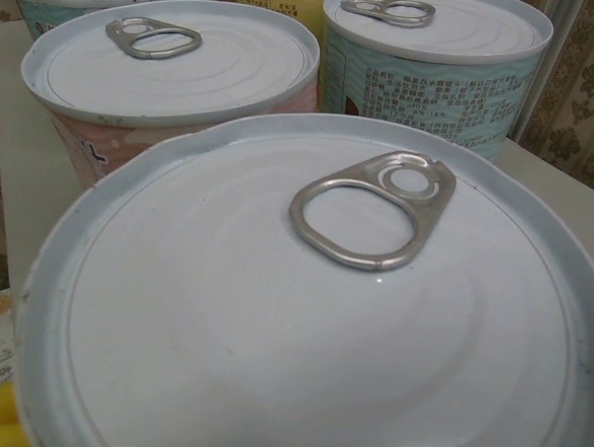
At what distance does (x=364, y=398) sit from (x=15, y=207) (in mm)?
155

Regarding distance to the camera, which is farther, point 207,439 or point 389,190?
point 389,190

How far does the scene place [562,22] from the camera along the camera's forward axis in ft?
2.320

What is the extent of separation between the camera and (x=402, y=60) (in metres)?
0.109

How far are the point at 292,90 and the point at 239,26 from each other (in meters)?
0.044

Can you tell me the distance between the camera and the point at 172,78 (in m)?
0.095

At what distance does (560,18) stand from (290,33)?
83.3 cm

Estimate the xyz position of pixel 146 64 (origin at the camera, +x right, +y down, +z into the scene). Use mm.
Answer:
(-39, -41, 101)

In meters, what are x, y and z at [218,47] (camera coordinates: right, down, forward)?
(-0.022, -0.049, 0.109)

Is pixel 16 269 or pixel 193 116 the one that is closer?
pixel 193 116

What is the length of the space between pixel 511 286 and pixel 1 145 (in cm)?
20.6

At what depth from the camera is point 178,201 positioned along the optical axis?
0.066 m

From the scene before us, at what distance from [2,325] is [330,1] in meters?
0.574

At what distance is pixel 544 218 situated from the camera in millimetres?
62

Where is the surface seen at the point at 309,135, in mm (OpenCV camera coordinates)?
(2, -18, 79)

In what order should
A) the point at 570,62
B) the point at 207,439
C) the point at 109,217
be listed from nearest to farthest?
the point at 207,439
the point at 109,217
the point at 570,62

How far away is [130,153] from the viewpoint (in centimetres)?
8.6

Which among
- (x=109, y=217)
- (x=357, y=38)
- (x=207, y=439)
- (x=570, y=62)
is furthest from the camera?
(x=570, y=62)

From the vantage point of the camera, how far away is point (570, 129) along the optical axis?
767 mm

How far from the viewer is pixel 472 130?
121 millimetres

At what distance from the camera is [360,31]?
12.1cm

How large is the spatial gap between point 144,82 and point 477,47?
94 millimetres

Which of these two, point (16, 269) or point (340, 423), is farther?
point (16, 269)
